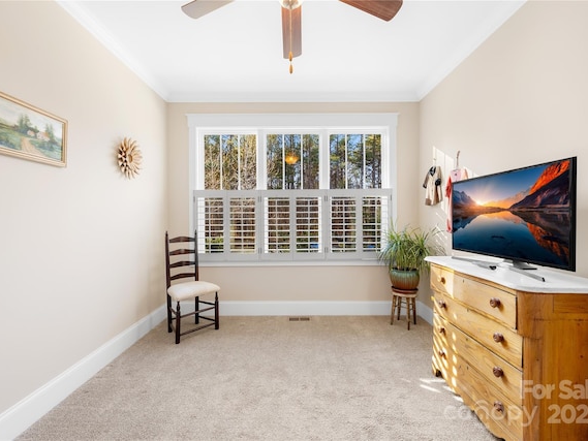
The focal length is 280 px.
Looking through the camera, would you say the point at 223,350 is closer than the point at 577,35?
No

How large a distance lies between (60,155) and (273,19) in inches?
72.8

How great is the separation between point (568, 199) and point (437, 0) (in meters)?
1.65

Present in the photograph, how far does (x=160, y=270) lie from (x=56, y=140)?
1813mm

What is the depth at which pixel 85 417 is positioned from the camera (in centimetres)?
177

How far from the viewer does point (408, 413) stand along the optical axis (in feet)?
5.84

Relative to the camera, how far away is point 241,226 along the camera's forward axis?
139 inches

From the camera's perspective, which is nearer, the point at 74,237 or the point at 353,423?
the point at 353,423

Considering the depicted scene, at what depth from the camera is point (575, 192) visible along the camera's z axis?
130cm

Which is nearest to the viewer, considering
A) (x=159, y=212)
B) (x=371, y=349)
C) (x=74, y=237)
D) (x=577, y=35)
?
(x=577, y=35)

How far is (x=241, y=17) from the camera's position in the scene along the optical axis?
7.11 feet

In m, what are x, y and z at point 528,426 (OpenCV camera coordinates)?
(1.10, 0.96, 1.31)

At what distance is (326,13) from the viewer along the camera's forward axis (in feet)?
6.97

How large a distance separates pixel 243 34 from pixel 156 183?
188cm

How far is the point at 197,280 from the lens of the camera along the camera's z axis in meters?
3.28

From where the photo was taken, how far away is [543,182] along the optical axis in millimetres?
1446

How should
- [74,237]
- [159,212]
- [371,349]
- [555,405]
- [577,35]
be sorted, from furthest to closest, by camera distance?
[159,212] → [371,349] → [74,237] → [577,35] → [555,405]

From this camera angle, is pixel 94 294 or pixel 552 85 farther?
pixel 94 294

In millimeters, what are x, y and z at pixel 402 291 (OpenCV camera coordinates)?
(1183, 778, 3059)

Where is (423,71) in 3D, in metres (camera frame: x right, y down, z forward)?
(1.38, -1.59, 3.01)

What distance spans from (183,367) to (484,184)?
2.66 m

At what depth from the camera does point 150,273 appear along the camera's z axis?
123 inches

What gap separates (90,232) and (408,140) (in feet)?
11.5
